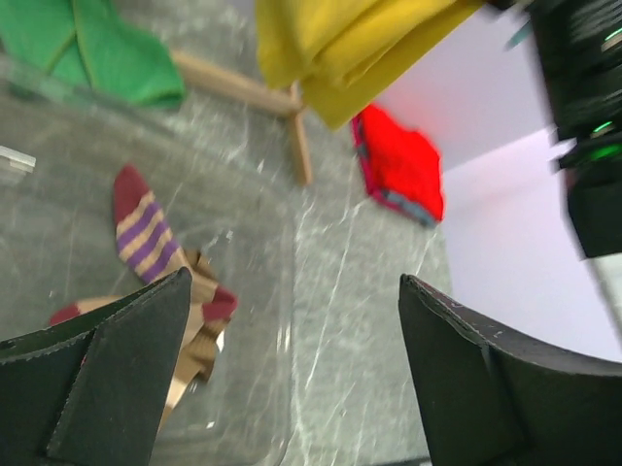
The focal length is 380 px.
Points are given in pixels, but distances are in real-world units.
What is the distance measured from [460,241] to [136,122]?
0.864m

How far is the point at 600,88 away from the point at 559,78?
0.022 meters

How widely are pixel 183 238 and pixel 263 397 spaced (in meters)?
0.219

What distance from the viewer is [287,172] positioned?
0.627m

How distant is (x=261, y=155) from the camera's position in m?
0.594

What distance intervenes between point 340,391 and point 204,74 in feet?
1.621

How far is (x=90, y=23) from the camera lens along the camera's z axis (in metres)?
0.403

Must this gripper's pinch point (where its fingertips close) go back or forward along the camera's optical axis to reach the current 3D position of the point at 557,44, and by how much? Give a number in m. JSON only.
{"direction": "forward", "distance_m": 0.067}

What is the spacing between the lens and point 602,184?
0.771ft

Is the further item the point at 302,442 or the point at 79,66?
the point at 302,442

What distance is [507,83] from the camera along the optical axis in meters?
0.812

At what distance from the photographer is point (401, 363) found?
0.698 metres

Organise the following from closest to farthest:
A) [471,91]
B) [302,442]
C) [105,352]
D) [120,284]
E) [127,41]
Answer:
[105,352], [120,284], [127,41], [302,442], [471,91]

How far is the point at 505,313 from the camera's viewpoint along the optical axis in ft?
2.838

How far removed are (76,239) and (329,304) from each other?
1.202 feet

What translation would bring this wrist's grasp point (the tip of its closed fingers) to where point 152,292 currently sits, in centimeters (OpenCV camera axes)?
(-4.2, 0.0, -3.4)

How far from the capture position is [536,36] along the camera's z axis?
0.730 ft

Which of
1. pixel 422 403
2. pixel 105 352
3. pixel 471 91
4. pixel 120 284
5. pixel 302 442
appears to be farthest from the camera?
pixel 471 91

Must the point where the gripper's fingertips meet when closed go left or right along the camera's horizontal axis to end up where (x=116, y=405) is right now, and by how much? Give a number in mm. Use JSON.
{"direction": "left", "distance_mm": 41}

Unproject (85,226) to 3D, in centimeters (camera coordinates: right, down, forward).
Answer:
(-22.5, -0.9, 37.9)

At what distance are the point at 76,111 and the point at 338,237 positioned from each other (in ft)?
1.401

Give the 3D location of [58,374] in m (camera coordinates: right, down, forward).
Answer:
(-0.046, 0.026, 0.069)

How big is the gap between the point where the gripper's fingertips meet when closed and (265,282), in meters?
0.383

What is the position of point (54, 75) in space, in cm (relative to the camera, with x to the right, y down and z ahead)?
(-26.3, -16.5, 38.8)

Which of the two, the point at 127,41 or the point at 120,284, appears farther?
the point at 127,41

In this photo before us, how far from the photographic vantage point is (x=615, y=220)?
0.241 metres

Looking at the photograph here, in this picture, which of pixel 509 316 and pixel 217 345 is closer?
pixel 217 345
